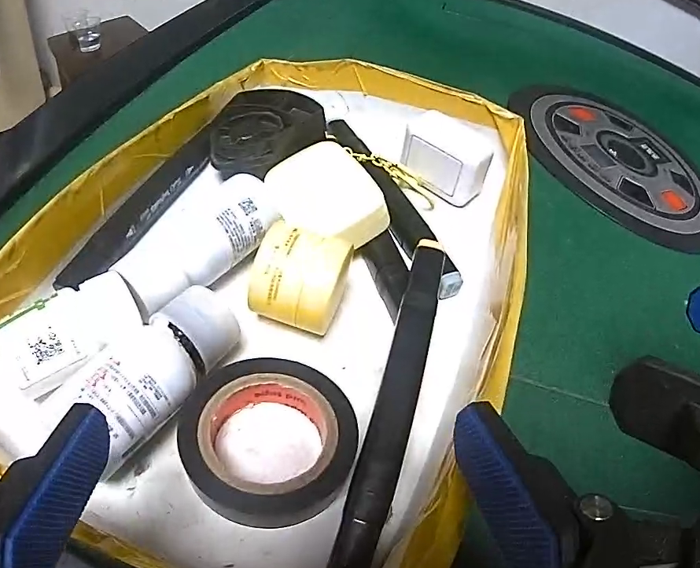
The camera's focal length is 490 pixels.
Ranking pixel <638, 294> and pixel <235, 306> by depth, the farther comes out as pixel <638, 294>.
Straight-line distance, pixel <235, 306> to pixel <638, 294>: 9.1 inches.
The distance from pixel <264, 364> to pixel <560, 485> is 4.6 inches.
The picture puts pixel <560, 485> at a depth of 3.2 inches.
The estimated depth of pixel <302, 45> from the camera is 16.0 inches.
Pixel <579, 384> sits 8.2 inches from the camera.
